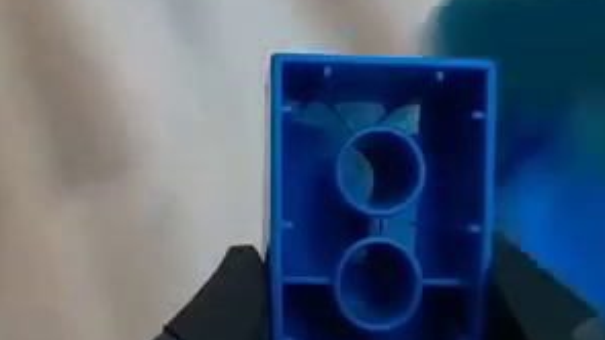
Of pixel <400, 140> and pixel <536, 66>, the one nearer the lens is pixel <400, 140>.
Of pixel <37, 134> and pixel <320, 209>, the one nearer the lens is pixel <320, 209>.
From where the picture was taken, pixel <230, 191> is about 10 inches away.
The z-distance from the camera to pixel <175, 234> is 10 inches.
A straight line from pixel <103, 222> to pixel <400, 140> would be 7 inches long.
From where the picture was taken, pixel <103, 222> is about 10 inches away.
